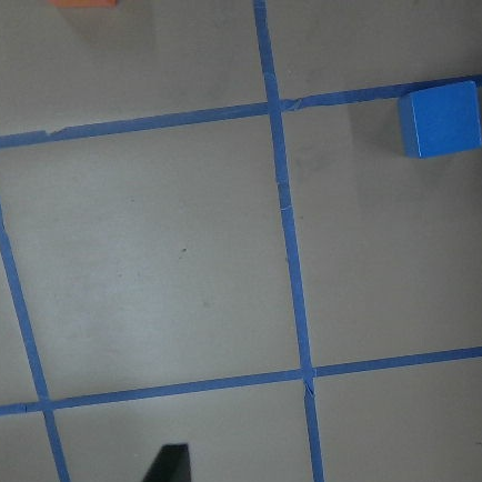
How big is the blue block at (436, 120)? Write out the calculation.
True size ≈ 6.0 cm
Opposite edges: (401, 127), (479, 113)
Size in pixels = √((479 - 401)² + (127 - 113)²) = 79 px
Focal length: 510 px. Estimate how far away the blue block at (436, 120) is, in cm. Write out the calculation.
Distance from the camera = focal length × true size / size in pixels = 510 × 6.0 / 79 = 38.7 cm
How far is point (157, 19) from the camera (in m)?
0.41
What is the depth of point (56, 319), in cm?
46.2
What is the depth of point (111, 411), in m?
0.48
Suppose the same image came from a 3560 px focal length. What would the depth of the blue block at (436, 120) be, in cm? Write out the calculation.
Distance from the camera = focal length × true size / size in pixels = 3560 × 6.0 / 79 = 270.4 cm
